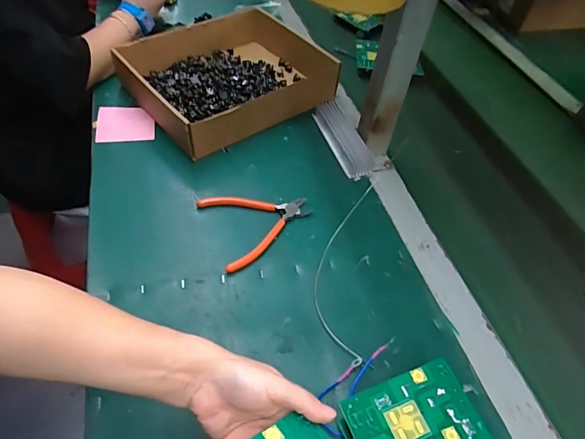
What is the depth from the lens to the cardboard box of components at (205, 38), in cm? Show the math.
Edges: (156, 124), (325, 50)
Physical size across the view ≈ 31.6 cm
Apparent size = √((325 − 156)² + (124 − 50)²) = 184 px
Focal length ≈ 420 px
Depth = focal length × physical size / apparent size = 420 × 31.6 / 184 = 72.1 cm
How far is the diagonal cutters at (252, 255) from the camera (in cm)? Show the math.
Edges: (195, 201), (306, 201)
Physical size across the view ≈ 14.7 cm
Apparent size = 306 − 195 = 111 px
Depth = focal length × physical size / apparent size = 420 × 14.7 / 111 = 55.6 cm
